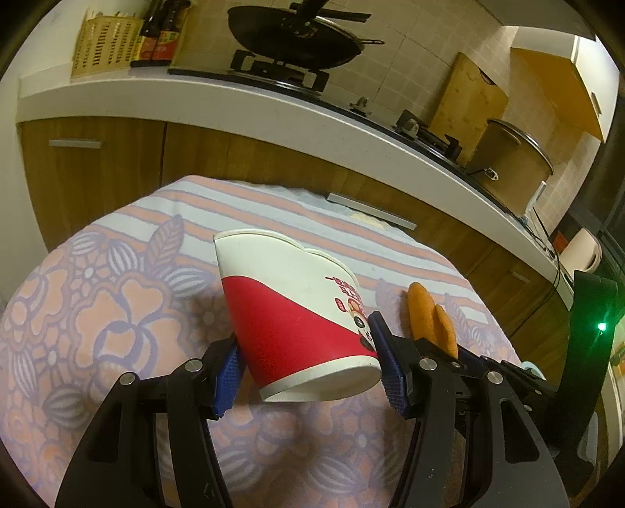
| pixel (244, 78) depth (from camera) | 26.9 cm |
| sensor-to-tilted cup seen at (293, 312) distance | 8.7 cm |
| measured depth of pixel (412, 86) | 64.0 cm |
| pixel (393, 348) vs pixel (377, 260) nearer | pixel (393, 348) |
